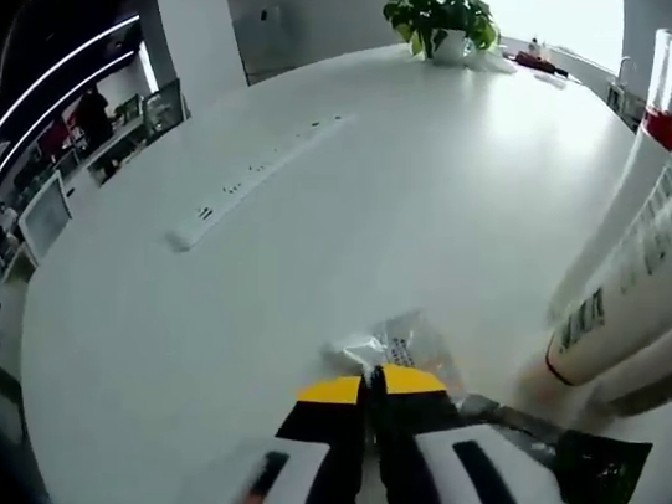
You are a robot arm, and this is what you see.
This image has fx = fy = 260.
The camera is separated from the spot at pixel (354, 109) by 36.3 cm.
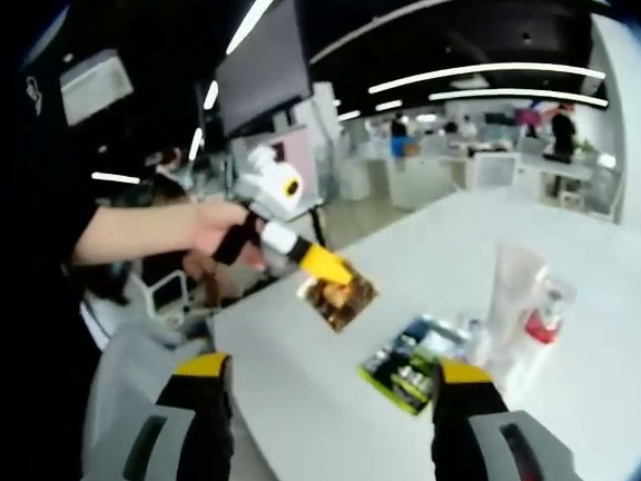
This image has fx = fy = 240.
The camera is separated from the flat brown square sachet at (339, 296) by 22.8 cm.
